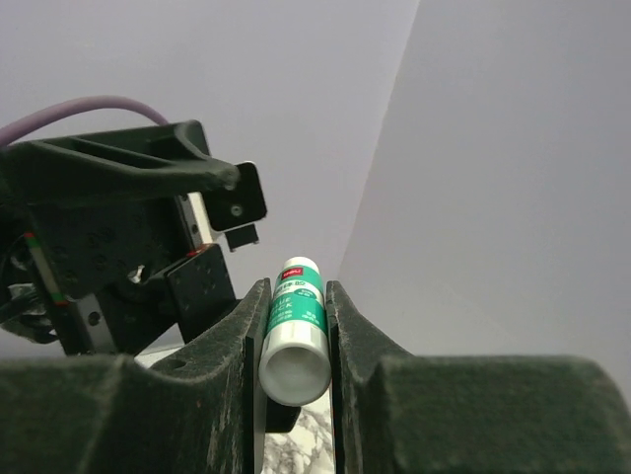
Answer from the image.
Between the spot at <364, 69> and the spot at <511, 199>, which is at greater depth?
the spot at <364, 69>
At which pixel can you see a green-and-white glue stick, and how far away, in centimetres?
<294, 331>, 10 cm
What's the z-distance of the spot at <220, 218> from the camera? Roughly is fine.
26 cm
